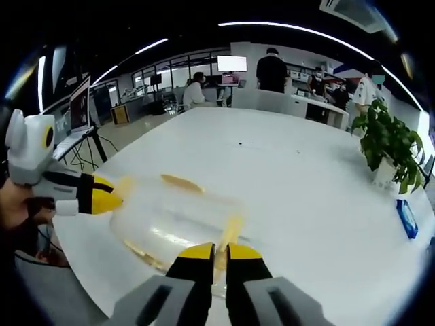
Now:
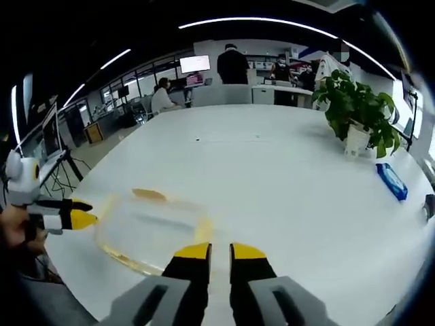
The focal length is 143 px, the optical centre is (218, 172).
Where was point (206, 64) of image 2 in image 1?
[243, 66]
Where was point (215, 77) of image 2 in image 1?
[250, 80]
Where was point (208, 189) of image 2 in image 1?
[249, 197]
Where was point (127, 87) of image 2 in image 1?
[160, 75]
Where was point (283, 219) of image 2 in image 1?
[315, 238]
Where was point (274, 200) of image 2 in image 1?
[309, 218]
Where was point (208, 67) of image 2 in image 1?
[245, 69]
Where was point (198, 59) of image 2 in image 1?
[237, 59]
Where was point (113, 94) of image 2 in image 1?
[144, 80]
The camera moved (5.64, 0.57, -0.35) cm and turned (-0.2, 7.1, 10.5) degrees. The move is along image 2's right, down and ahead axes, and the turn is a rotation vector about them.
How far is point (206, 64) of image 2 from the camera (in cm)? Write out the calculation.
In image 1: (243, 66)
Lens distortion: too large to triangulate
Estimated depth ≈ 221.5 cm
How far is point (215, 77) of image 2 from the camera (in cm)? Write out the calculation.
In image 1: (250, 80)
Lens distortion: too large to triangulate
Estimated depth ≈ 328.1 cm
